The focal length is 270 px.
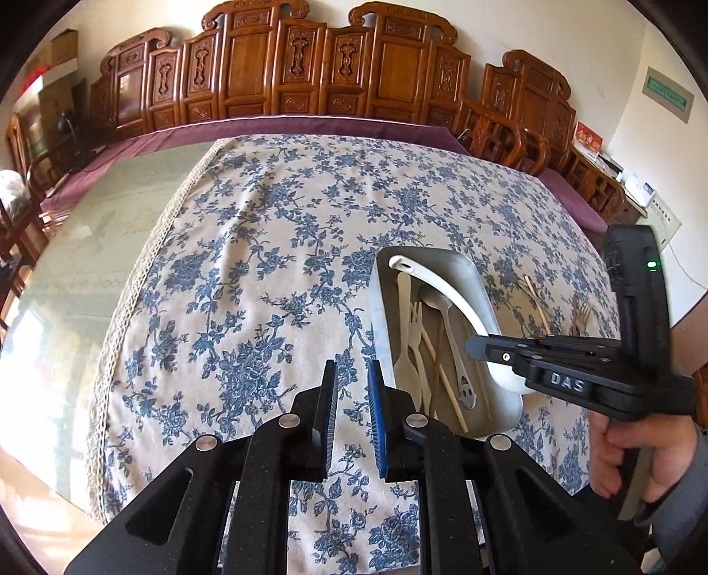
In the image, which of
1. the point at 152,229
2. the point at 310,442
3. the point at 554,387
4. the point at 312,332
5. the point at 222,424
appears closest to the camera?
the point at 310,442

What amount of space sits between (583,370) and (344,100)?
133.4 cm

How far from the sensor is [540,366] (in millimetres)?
120

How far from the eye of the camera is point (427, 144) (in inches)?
36.61

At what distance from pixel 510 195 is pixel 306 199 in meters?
0.495

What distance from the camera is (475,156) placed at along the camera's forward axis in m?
0.956

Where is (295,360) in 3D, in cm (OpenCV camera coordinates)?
(-5.8, 5.9, 26.1)

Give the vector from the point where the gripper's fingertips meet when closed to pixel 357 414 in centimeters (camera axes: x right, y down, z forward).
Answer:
(0.4, 7.0, 10.6)

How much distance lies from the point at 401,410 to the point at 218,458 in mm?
61

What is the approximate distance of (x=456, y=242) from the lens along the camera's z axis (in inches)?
15.83

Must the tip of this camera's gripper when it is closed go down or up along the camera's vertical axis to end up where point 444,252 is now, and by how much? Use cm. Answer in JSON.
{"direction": "up", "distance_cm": 9.1}

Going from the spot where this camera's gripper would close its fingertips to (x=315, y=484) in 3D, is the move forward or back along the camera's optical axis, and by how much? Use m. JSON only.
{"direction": "forward", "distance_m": 0.063}

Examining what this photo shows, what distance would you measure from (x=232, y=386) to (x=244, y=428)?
0.045 metres

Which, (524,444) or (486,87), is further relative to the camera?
(486,87)

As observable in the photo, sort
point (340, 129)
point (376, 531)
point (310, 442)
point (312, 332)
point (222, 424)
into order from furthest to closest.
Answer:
point (340, 129), point (312, 332), point (222, 424), point (376, 531), point (310, 442)

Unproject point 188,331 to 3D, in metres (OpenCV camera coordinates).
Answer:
(-0.182, 0.034, 0.259)

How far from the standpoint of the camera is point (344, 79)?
93.7 centimetres

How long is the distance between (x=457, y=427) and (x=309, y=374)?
0.515 ft

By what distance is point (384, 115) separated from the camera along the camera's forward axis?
1.069 meters

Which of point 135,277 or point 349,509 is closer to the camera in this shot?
point 349,509

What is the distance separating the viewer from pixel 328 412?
0.088 meters

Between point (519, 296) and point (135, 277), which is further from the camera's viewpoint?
point (519, 296)

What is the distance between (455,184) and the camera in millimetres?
524

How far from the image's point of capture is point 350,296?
1.034ft

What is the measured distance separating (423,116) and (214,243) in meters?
1.220

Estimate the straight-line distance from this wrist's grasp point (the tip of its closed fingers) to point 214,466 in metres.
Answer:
0.083

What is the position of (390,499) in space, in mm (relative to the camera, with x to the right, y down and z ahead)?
(32, 174, 191)
